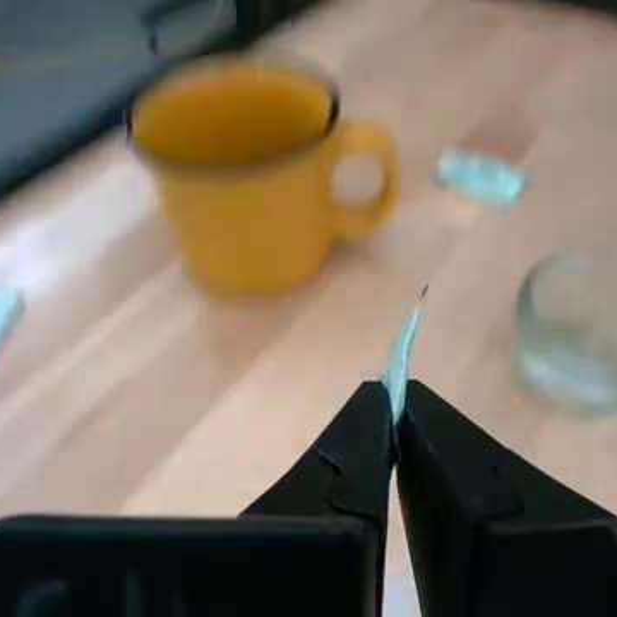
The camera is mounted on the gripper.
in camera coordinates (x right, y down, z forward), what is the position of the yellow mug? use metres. -0.051, -0.109, 0.338
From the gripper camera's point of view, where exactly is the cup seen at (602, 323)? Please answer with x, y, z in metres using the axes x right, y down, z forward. 0.144, 0.004, 0.286
